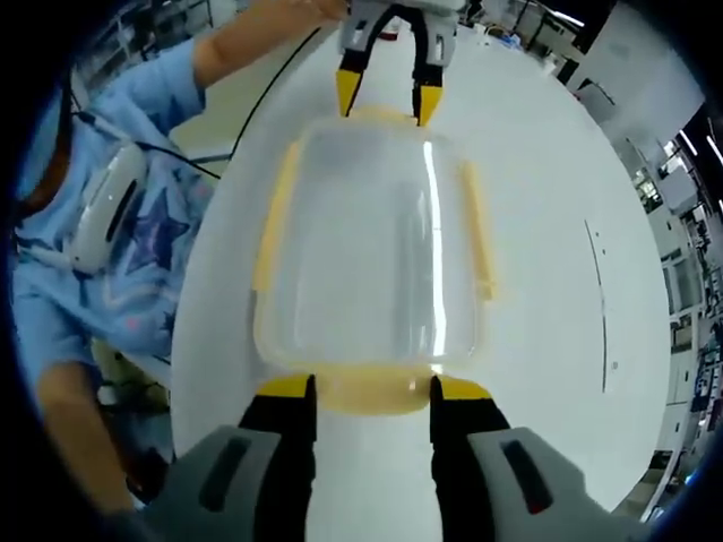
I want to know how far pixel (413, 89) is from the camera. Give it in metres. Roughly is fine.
0.17m.
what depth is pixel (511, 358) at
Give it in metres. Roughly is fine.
0.20m.
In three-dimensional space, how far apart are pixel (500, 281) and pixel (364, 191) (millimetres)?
174mm.
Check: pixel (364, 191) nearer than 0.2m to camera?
Nope.
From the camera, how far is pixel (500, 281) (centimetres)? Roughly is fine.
22cm.
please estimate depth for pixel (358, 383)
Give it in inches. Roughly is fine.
5in.
